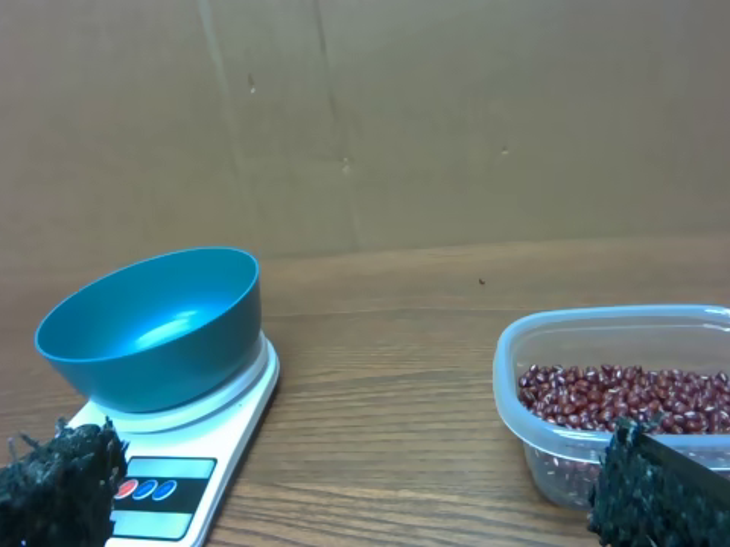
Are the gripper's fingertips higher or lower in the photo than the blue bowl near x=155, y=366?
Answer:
lower
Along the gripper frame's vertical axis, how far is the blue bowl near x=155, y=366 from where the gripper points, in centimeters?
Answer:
11.6 cm down
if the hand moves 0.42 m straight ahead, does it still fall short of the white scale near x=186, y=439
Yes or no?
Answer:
no
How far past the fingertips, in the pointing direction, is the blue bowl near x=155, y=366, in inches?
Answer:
7.5 in
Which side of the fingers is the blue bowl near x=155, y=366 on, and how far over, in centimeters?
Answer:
13.7 cm to the left
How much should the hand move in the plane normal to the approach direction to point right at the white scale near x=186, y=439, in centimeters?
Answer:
12.8 cm to the left, then 17.9 cm down
